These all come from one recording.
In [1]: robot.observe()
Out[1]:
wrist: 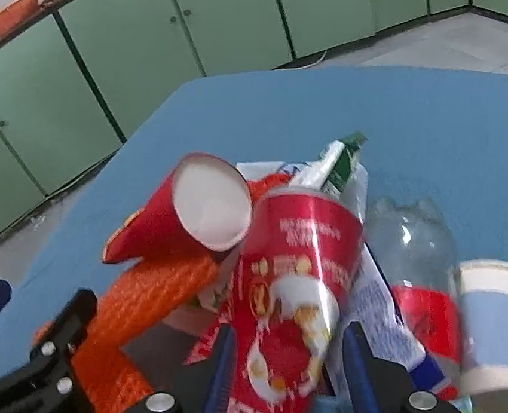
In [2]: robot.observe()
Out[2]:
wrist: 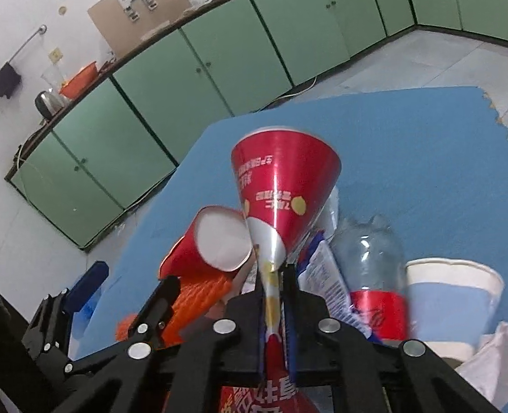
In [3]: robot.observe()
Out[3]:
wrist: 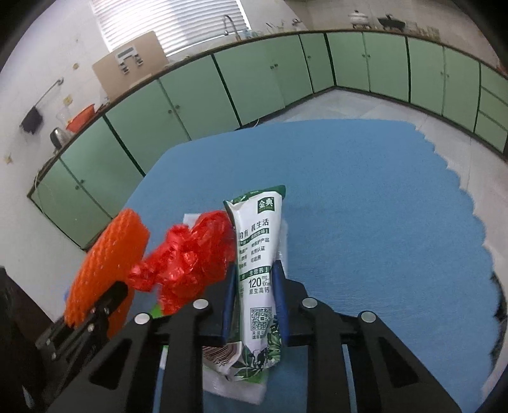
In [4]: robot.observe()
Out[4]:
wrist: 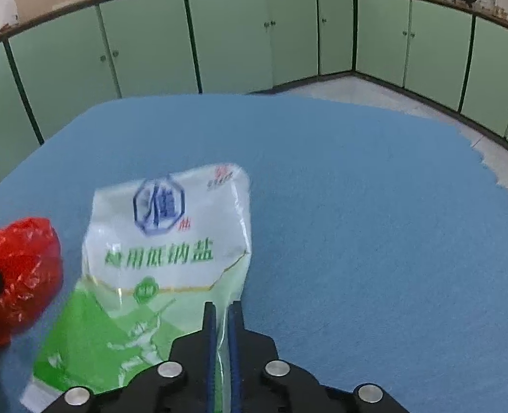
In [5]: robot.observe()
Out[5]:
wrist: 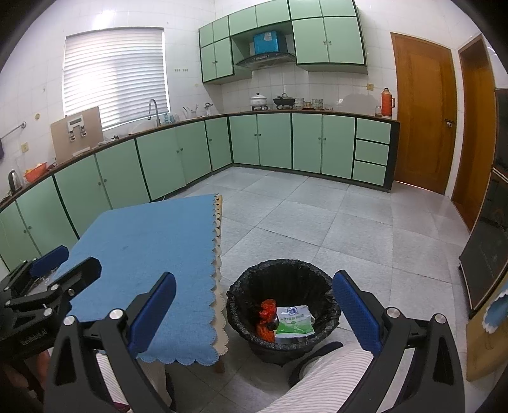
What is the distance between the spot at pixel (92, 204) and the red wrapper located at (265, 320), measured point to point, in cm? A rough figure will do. 171
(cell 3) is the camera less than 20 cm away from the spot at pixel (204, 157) Nope.
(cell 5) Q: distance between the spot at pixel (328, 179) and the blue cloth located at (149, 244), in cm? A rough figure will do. 210
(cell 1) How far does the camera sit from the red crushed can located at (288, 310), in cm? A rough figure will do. 13
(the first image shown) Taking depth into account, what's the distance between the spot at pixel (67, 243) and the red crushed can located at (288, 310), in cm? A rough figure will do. 34
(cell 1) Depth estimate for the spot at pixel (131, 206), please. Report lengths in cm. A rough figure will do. 38
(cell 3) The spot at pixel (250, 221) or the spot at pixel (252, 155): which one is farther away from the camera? spot at pixel (252, 155)
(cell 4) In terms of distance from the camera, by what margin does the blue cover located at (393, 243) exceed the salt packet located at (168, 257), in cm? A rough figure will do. 3
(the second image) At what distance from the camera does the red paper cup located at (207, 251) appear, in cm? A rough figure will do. 21
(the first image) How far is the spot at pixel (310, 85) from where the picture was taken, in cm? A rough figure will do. 45
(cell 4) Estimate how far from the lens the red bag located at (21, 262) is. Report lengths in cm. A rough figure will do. 13
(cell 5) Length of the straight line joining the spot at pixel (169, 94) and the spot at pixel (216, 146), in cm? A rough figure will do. 107
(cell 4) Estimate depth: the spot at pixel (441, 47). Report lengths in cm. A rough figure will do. 151
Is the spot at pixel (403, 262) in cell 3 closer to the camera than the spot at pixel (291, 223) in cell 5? Yep.
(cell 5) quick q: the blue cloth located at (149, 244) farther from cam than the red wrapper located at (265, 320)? Nope.
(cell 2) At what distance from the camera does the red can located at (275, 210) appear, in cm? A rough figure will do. 11
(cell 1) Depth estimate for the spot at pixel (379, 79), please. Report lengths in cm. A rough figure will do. 42
